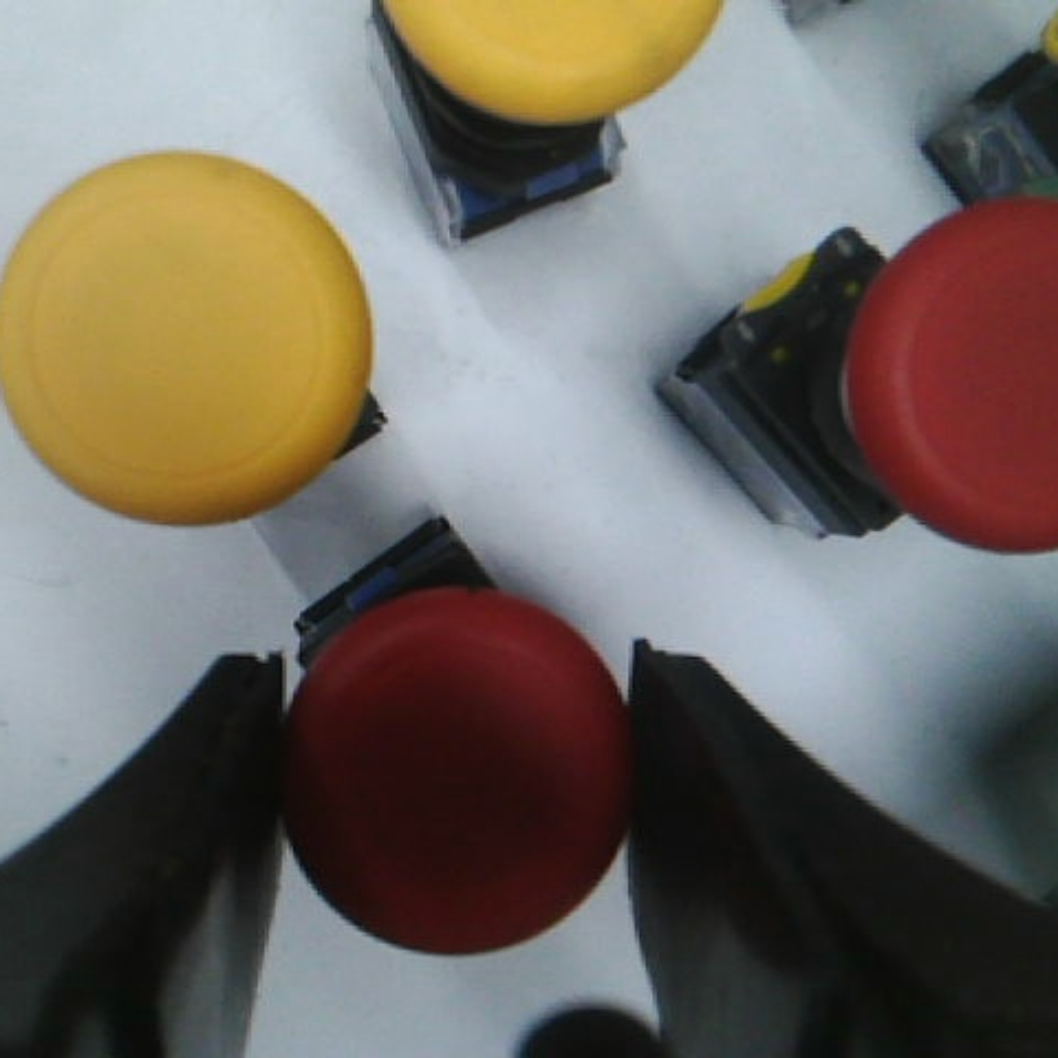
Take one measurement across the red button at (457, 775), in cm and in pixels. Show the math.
Physical span ~ 3.6 cm
Opposite edges: (457, 589), (457, 953)
Span in pixels = 953 - 589 = 364 px
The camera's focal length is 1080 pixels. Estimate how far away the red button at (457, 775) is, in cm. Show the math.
Depth = focal length * physical span / span in pixels = 1080 * 3.6 / 364 = 10.7 cm
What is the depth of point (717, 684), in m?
0.104
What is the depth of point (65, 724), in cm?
18.6
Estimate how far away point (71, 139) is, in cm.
18.3
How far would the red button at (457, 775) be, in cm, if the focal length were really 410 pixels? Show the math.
Depth = focal length * physical span / span in pixels = 410 * 3.6 / 364 = 4.1 cm
